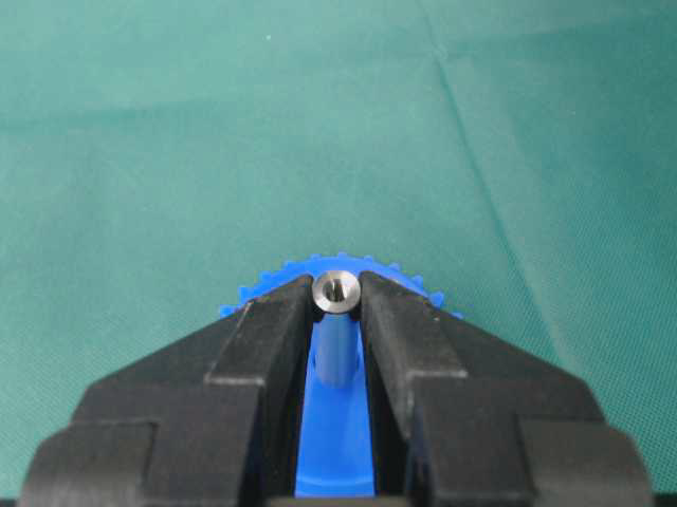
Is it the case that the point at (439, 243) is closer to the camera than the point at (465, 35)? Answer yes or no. Yes.
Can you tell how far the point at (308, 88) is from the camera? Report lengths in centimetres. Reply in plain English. The estimated depth of the point at (308, 88) from the camera is 29.6 cm.
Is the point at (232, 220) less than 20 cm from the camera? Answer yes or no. No.
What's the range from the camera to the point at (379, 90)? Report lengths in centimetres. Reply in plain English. The camera's distance to the point at (379, 90) comes out to 29.4 cm.
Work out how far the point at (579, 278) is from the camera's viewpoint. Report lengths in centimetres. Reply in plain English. In this image, the depth of the point at (579, 278) is roughly 24.8 cm.
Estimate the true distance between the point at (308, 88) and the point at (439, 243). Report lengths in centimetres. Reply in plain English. Taking depth into account, the point at (308, 88) and the point at (439, 243) are 9.3 cm apart.
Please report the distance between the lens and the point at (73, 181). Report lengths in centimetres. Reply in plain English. Looking through the camera, the point at (73, 181) is about 27.8 cm away.
